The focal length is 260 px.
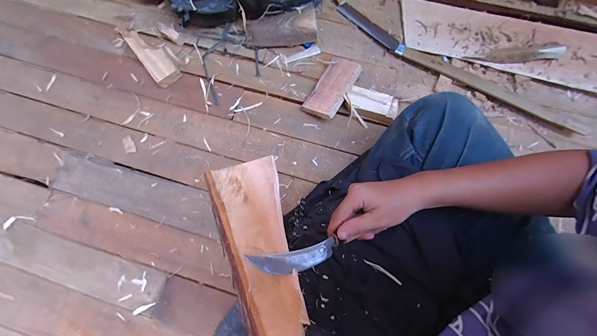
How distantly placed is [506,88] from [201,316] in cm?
83.4

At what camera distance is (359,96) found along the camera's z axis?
0.591 meters

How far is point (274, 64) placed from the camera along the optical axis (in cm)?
65.2

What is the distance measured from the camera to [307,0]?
641 millimetres

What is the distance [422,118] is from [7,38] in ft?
3.426

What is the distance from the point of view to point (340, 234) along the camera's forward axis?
0.318 meters

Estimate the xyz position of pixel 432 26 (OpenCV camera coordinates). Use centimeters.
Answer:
(32.2, -34.0, 63.4)

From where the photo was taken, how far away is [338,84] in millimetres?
591

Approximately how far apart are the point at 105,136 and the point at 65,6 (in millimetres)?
423

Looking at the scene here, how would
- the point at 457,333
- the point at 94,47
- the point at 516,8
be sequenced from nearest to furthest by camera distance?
1. the point at 457,333
2. the point at 516,8
3. the point at 94,47

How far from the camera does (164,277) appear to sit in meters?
0.559

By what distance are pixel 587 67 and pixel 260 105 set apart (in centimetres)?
73.1

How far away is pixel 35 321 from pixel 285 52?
80.5cm

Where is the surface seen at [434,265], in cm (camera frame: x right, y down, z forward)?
(18.7, 13.4, 36.1)

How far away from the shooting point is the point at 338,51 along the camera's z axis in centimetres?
66.2

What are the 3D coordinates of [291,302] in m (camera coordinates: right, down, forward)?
(-0.008, 0.150, 0.294)

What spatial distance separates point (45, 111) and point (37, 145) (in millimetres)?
88

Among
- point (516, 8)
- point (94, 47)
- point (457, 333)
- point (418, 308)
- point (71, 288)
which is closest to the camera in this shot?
point (457, 333)

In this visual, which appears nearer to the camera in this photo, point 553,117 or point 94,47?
point 553,117

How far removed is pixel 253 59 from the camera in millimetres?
657

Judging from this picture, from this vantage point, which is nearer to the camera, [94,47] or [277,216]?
[277,216]

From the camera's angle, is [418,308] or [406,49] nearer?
[418,308]

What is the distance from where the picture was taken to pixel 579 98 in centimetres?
58.4
